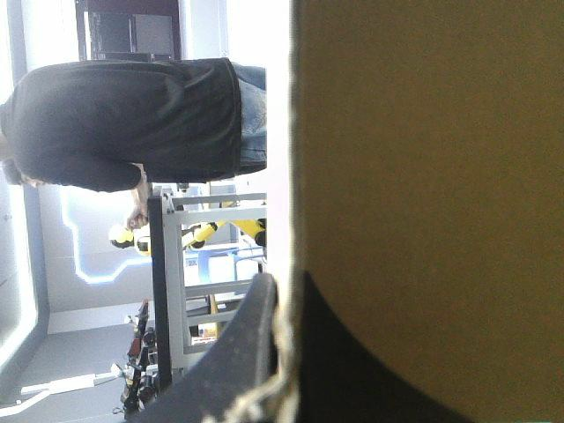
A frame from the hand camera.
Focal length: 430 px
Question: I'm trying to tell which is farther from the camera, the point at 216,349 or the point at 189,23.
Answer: The point at 189,23.

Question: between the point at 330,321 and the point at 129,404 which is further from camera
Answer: The point at 129,404.

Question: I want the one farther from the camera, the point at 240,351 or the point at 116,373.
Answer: The point at 116,373.

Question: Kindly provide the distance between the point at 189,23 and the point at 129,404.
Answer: Approx. 3.47 m.

